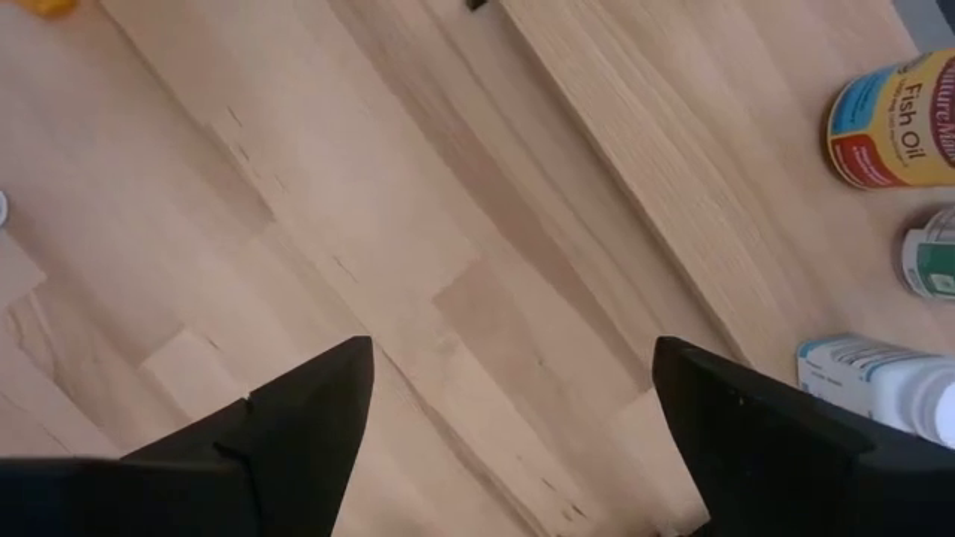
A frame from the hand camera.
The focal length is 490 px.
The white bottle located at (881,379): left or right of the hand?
right

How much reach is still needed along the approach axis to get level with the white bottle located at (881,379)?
12 centimetres

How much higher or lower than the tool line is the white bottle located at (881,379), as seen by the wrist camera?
9 centimetres down

